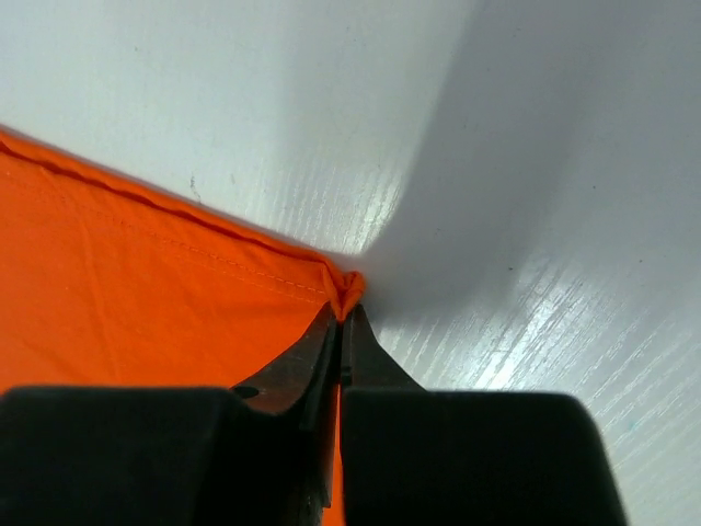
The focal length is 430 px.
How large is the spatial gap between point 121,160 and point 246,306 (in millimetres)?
70

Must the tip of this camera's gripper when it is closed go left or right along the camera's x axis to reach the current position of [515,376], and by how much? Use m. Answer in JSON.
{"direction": "right", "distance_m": 0.056}

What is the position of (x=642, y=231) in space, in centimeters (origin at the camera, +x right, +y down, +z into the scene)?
(7.3, -0.7, 11.0)

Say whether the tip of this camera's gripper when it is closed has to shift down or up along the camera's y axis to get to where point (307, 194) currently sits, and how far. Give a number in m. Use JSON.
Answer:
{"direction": "up", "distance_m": 0.039}

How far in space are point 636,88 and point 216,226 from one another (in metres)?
0.131

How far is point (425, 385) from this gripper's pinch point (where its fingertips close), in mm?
39

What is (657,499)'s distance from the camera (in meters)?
0.141

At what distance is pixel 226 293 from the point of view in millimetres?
167

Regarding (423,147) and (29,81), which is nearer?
(423,147)

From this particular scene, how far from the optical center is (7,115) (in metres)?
0.162

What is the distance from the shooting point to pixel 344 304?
140 mm

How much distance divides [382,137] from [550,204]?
1.93 inches

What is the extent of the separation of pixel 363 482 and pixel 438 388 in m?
0.133

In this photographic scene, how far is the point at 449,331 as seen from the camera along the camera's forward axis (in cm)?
14.0

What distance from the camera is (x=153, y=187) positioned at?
0.155 m

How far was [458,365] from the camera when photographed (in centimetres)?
14.4

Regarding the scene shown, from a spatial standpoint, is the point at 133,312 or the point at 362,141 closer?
the point at 362,141

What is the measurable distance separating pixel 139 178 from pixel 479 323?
0.129 m

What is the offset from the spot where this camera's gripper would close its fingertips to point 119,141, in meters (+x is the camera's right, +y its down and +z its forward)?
(-0.079, -0.060, 0.002)

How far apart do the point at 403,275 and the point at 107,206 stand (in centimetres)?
11.8

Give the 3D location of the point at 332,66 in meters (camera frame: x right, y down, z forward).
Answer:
(-0.007, -0.053, 0.117)

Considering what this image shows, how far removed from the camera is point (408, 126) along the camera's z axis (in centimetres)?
11.8

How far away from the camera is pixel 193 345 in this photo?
189 millimetres

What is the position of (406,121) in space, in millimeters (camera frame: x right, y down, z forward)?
(13, -38, 117)

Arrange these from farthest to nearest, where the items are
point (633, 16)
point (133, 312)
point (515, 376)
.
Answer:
point (133, 312)
point (515, 376)
point (633, 16)

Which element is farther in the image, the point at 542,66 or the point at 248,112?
the point at 248,112

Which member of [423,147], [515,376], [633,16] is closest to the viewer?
[633,16]
